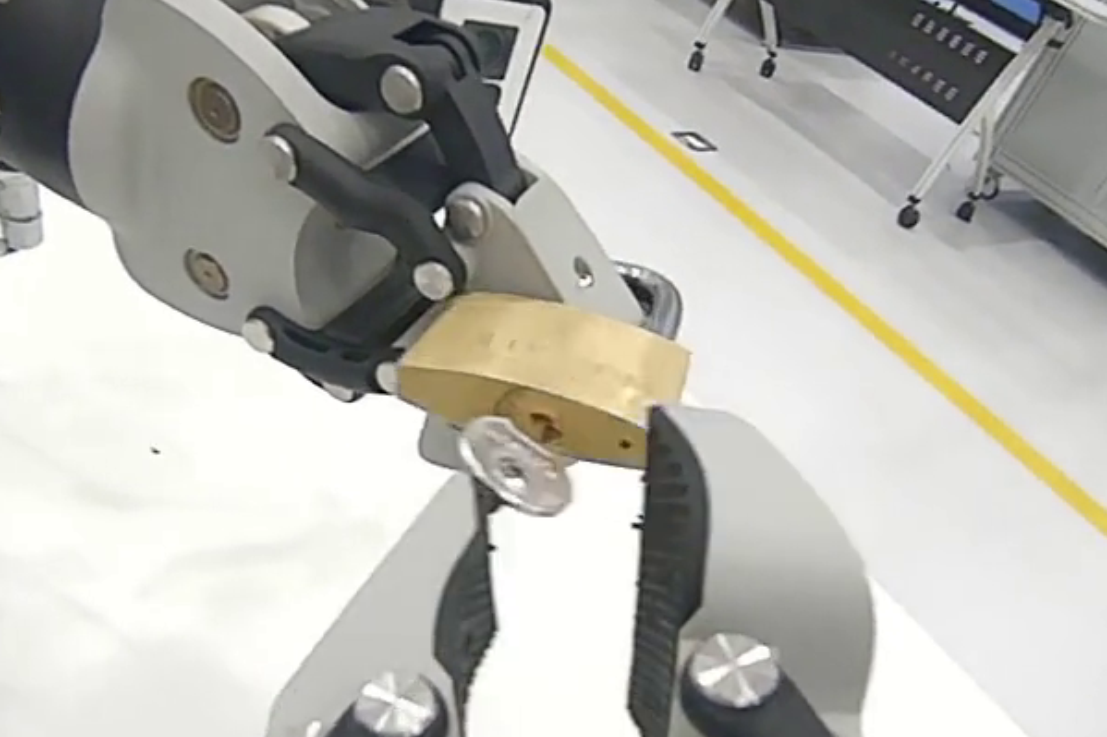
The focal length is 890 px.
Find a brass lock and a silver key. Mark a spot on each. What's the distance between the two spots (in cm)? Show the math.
Brass lock: pixel (544, 375), depth ≈ 14.9 cm
Silver key: pixel (523, 462), depth ≈ 15.3 cm
Offset in the image plane ≈ 1.5 cm
Depth offset = 15.3 - 14.9 = 0.4 cm
Distance = √(offset in the image plane² + depth offset²) = √(1.5² + 0.4²) = 1.6 cm
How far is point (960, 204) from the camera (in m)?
2.887
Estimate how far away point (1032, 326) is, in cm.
237.9
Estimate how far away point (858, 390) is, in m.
1.947
